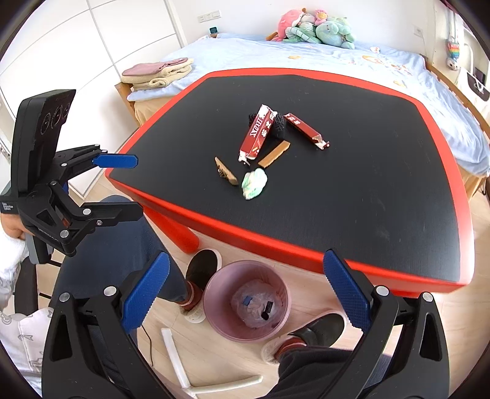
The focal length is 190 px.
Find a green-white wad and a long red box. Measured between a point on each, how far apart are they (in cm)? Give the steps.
Green-white wad: pixel (254, 184), depth ≈ 22.1 cm
Long red box: pixel (257, 135), depth ≈ 25.0 cm
Offset across the image ≈ 7.0 cm
Depth offset = 25.0 − 22.1 = 2.9 cm
Total distance = √(offset across the image² + depth offset²) = √(7.0² + 2.9²) = 7.6 cm
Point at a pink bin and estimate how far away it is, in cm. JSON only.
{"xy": [245, 336], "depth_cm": 37.7}
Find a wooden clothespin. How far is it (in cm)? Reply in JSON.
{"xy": [225, 171], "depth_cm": 24.4}
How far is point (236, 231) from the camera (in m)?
0.21
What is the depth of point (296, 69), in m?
0.45
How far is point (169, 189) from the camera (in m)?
0.27
